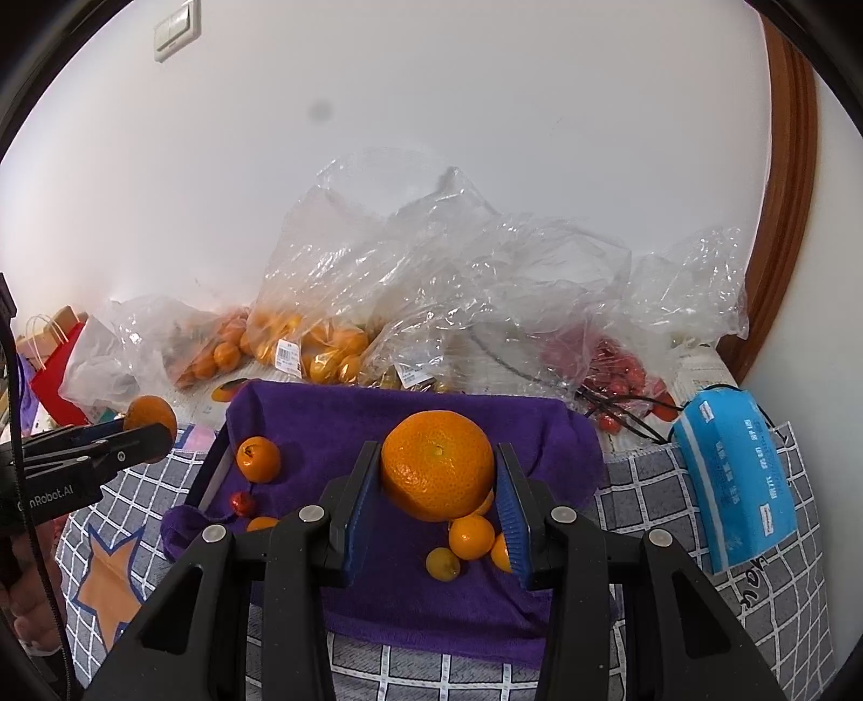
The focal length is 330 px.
Provide the 3D position vector of the blue tissue pack in the camera's frame, axes x right, y down, z forward, in metres.
Answer:
0.227, 0.052, 0.192
